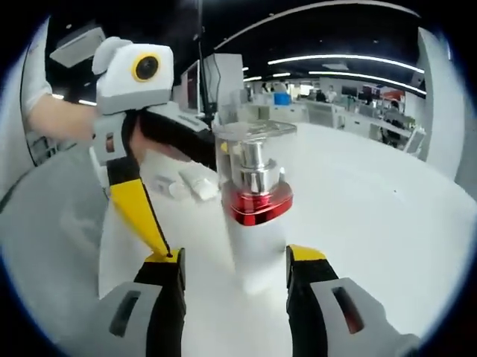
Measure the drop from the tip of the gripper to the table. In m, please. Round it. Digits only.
0.07
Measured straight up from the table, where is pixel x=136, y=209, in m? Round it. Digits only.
0.13
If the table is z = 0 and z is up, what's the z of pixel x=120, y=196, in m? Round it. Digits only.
0.14
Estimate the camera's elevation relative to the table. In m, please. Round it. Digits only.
0.18
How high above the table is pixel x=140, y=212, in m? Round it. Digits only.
0.13
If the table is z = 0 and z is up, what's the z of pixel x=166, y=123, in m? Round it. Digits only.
0.17
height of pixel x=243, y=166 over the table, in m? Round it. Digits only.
0.15
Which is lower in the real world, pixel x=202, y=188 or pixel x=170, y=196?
pixel x=170, y=196
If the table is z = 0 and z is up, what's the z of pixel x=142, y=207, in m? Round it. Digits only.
0.13
